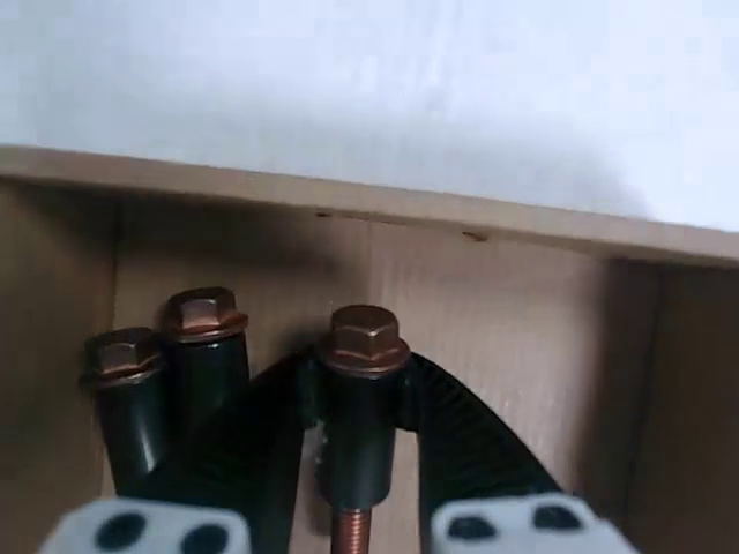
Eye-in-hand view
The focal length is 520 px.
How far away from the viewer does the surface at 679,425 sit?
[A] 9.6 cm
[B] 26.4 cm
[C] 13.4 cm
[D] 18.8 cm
C
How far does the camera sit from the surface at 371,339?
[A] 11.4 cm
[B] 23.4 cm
A
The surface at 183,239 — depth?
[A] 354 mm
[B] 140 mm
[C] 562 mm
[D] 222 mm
B
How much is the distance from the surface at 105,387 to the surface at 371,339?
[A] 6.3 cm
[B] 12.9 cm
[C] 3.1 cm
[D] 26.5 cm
A
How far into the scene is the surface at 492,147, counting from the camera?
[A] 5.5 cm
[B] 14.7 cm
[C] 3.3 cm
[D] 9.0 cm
B
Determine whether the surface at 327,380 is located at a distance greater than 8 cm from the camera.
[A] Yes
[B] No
A
